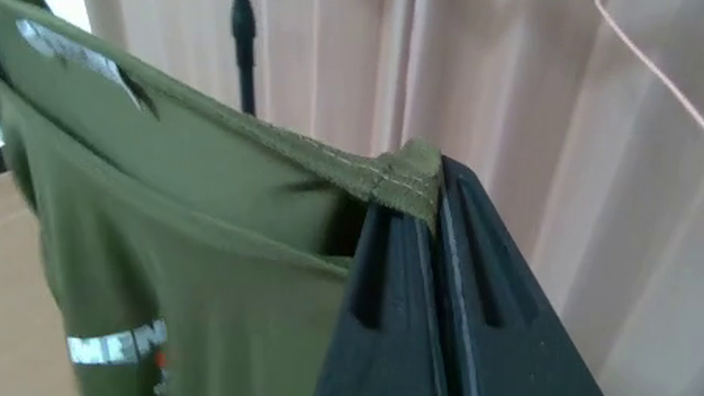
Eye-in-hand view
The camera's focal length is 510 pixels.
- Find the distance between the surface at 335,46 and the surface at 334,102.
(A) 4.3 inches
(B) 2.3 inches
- A
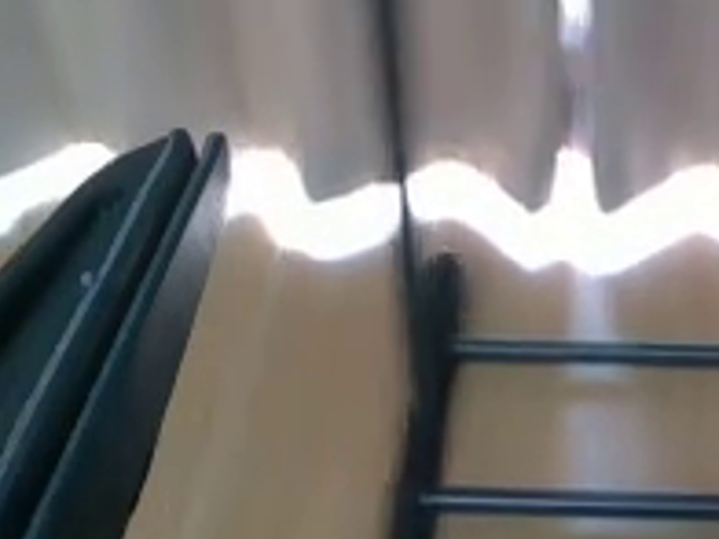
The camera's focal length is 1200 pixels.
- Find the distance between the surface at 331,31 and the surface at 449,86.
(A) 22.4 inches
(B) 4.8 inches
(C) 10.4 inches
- B
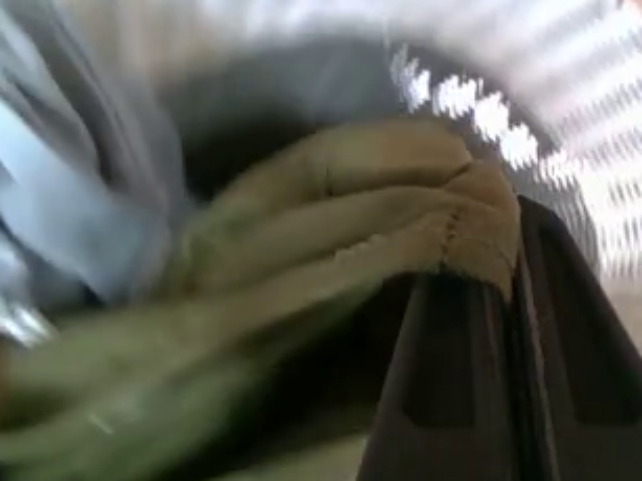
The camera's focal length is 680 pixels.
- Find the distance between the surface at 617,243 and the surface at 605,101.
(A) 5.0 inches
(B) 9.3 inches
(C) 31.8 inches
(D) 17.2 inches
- A
